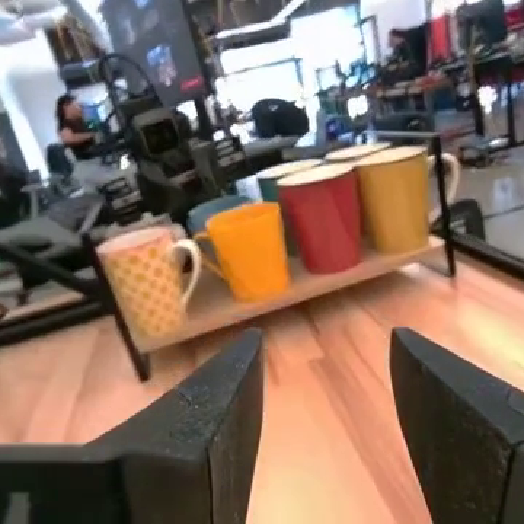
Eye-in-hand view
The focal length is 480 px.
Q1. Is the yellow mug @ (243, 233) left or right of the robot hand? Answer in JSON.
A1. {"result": "left"}

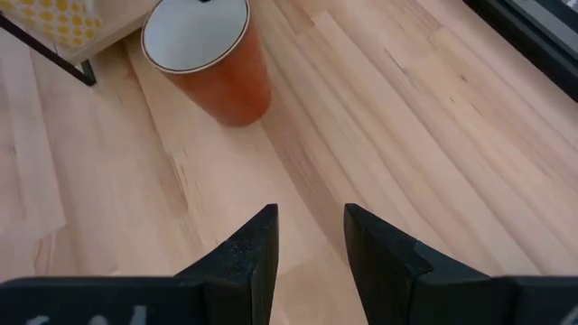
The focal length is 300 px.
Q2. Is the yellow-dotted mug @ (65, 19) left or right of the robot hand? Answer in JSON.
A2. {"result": "left"}

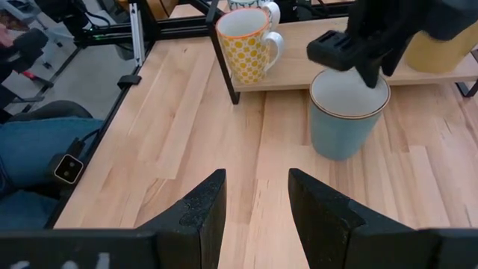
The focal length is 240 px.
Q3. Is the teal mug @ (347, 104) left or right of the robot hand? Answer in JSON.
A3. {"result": "right"}

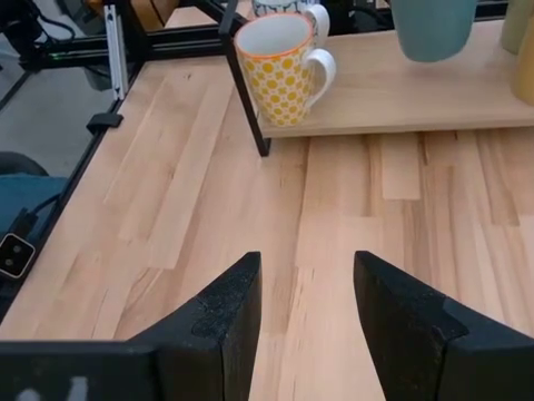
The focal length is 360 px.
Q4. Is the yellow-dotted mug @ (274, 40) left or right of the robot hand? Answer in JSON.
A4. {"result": "left"}

